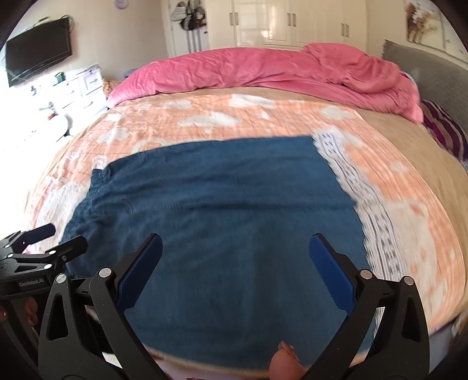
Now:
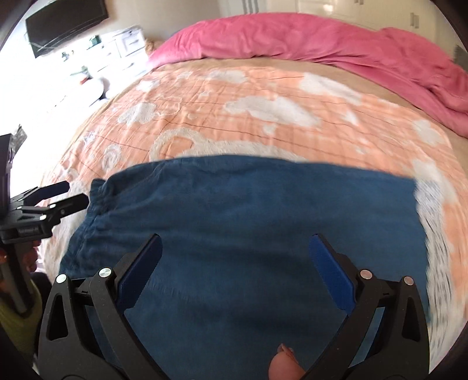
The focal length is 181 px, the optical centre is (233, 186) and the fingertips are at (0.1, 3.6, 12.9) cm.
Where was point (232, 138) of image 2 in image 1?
[185, 138]
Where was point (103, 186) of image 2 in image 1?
[103, 171]
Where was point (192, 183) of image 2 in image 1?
[164, 160]
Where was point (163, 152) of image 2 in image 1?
[142, 150]
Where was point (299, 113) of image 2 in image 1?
[228, 119]
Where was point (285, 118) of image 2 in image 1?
[218, 123]
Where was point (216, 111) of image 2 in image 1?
[173, 126]
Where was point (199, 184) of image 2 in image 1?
[168, 160]
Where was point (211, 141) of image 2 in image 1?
[173, 141]
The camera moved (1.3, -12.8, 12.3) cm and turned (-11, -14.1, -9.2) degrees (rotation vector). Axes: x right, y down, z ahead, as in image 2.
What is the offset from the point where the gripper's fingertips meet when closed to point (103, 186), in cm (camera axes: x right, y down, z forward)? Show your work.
Match in image 1: (103, 171)
Lens distortion: too large to triangulate
Depth by eye ≈ 21.1 cm
Right of the camera ≈ -18.7 cm
Down from the camera ≈ -0.1 cm
Offset = (right, down, depth) - fingertips = (-18.7, -0.1, 21.1) - (0.1, 3.6, 12.9) = (-18.8, -3.7, 8.2) cm
If I closed now, would that point be between the fingertips? no
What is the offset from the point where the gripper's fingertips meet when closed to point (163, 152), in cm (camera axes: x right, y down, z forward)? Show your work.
Match in image 1: (142, 150)
Lens distortion: too large to triangulate
Depth by eye ≈ 27.0 cm
Right of the camera ≈ -11.2 cm
Down from the camera ≈ -5.4 cm
Offset = (right, down, depth) - fingertips = (-11.2, -5.4, 27.0) - (0.1, 3.6, 12.9) = (-11.3, -9.0, 14.1) cm
If I closed now, would that point be between the fingertips? no
